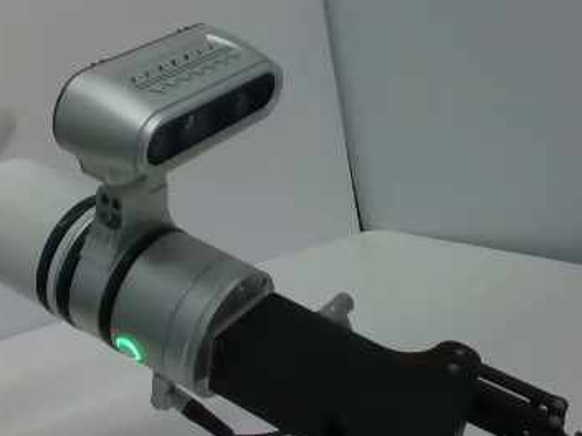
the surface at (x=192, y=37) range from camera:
39.4 cm
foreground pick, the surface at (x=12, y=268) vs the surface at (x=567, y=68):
the surface at (x=12, y=268)
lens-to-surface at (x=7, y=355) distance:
78.2 cm
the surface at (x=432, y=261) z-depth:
83.4 cm
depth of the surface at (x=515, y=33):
76.1 cm
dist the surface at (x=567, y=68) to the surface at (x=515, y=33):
5.5 cm
